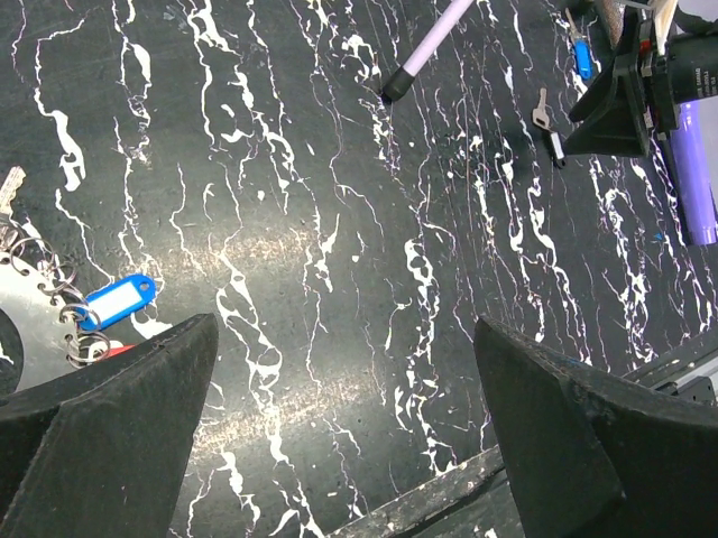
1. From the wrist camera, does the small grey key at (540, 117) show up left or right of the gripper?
right
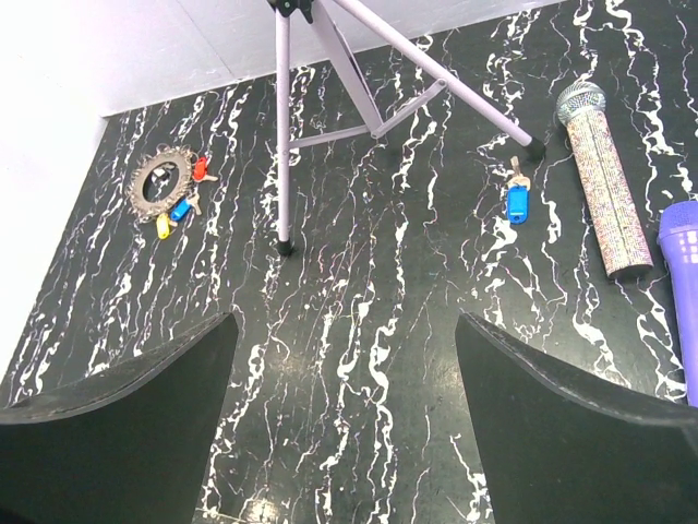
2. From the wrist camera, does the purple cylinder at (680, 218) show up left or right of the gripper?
right
